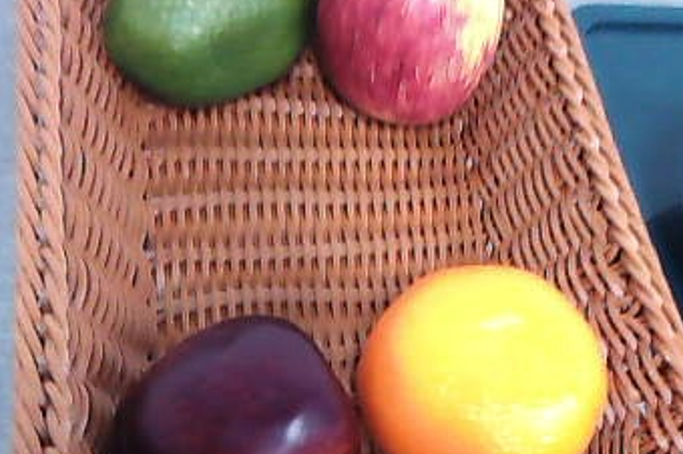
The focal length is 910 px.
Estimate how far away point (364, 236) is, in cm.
35.1
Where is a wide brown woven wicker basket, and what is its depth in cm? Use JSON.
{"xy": [77, 260], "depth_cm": 26.7}
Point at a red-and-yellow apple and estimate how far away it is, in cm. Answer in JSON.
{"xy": [412, 11], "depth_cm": 32.3}
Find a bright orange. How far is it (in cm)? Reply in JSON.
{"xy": [481, 384], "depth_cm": 26.2}
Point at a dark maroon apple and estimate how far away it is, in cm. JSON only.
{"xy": [238, 430], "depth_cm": 24.0}
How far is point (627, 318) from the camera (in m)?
0.30
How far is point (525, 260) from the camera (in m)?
0.35
